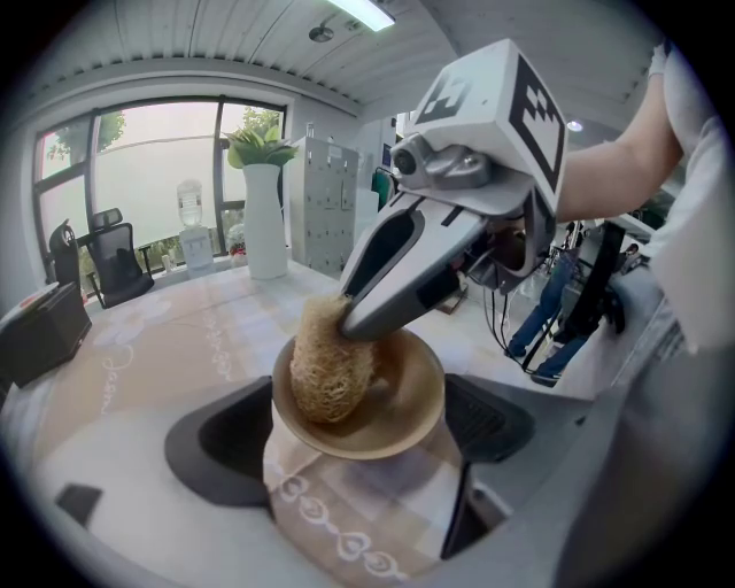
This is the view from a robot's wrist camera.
Camera distance of the surface at 306,199? Answer: Around 1.90 metres
Is it more than 0.9 metres from the camera to the surface at 331,196? Answer: Yep
Give me the depth of the surface at 370,140. Answer: Around 2.67 metres
Where along the depth axis is the surface at 329,363, counting from the camera? Answer: Around 0.12 metres
